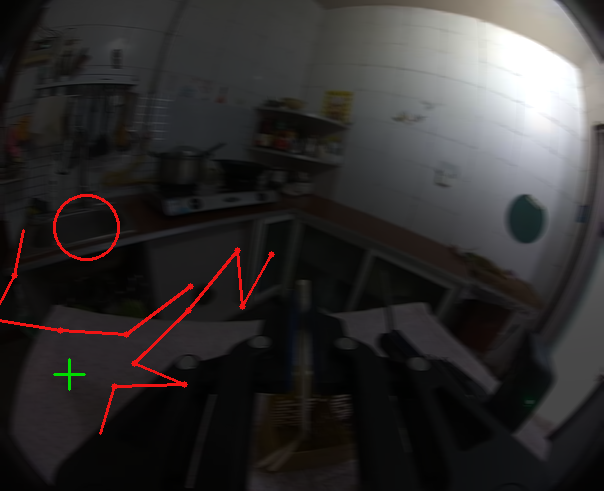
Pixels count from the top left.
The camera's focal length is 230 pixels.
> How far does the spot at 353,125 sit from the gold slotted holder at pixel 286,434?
1.894 m
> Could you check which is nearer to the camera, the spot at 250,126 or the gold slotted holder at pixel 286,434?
the gold slotted holder at pixel 286,434
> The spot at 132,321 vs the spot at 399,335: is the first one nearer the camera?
no
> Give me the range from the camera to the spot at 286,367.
0.071 m
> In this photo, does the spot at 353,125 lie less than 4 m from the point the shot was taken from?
yes
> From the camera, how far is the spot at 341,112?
1.682 m
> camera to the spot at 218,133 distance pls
1.386 m
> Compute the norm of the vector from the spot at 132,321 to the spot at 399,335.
0.480 m
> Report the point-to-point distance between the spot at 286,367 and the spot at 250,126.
1.804 m
